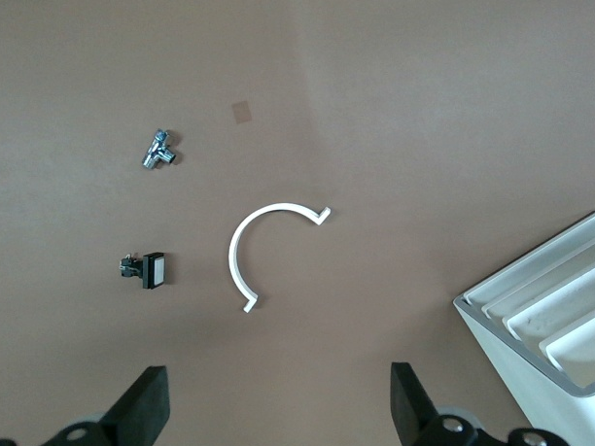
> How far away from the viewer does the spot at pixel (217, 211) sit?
57.0 centimetres
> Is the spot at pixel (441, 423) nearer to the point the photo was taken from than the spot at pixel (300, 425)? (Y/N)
Y
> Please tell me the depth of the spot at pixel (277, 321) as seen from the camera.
58.7 centimetres
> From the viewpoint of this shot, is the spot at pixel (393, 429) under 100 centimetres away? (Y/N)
Y
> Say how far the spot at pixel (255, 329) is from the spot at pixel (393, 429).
28.0 centimetres
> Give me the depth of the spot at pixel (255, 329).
58.9 centimetres
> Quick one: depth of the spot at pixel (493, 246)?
57.2 centimetres
